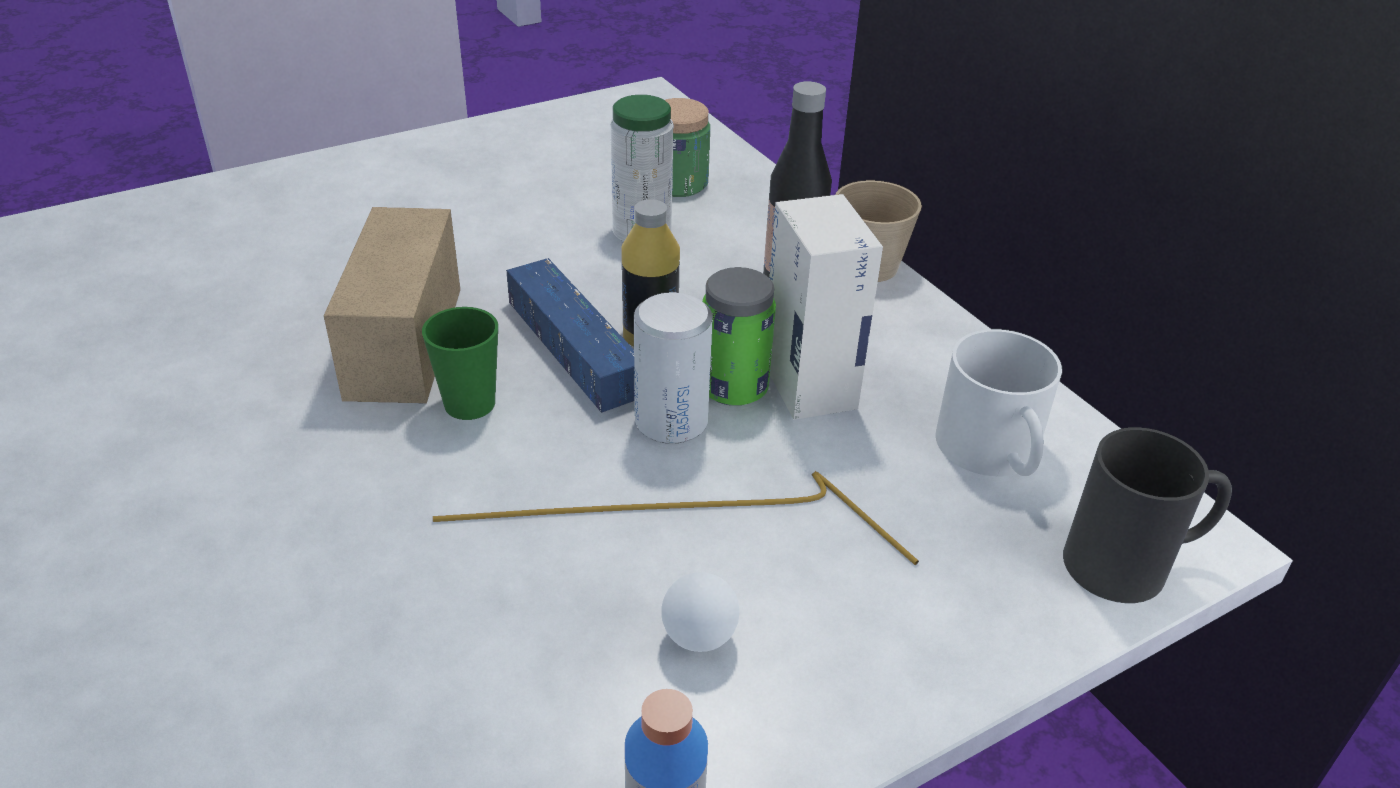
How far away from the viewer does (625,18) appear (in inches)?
151.71

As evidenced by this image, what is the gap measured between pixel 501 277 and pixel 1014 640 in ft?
2.13

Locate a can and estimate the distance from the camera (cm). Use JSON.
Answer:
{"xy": [672, 367], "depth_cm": 95.4}

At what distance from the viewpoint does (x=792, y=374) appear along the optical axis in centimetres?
102.5

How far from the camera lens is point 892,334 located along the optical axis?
3.777 ft

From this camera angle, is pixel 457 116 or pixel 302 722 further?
pixel 457 116

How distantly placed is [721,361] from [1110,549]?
36.2 cm

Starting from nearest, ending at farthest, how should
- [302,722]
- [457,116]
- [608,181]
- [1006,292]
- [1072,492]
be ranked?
[302,722] < [1072,492] < [608,181] < [1006,292] < [457,116]

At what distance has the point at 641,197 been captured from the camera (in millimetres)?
1221

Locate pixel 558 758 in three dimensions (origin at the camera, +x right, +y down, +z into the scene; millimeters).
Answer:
(-95, 244, 764)

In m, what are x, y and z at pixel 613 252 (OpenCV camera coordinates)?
(-0.095, -0.156, 1.255)

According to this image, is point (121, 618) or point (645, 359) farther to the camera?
point (645, 359)

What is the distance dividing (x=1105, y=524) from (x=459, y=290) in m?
0.68

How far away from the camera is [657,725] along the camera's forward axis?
25.82 inches

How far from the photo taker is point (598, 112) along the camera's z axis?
152.5 centimetres

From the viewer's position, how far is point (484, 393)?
3.332 feet

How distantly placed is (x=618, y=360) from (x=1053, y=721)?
1.05 m

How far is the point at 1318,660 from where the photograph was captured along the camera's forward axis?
53.94 inches
